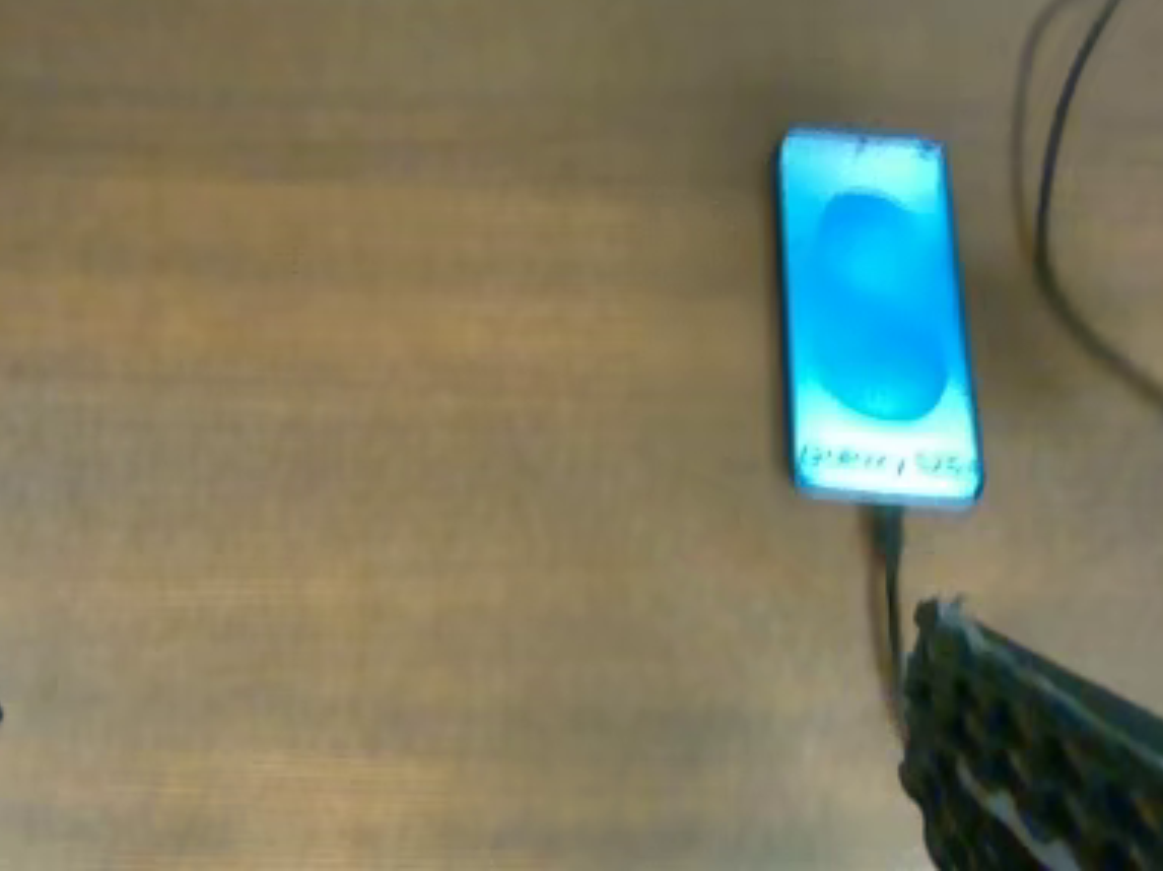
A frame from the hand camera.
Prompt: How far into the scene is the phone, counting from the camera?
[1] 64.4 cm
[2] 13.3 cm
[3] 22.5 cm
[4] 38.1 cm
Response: [4] 38.1 cm

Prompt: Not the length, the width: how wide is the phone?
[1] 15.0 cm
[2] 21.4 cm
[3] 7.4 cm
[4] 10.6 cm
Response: [3] 7.4 cm

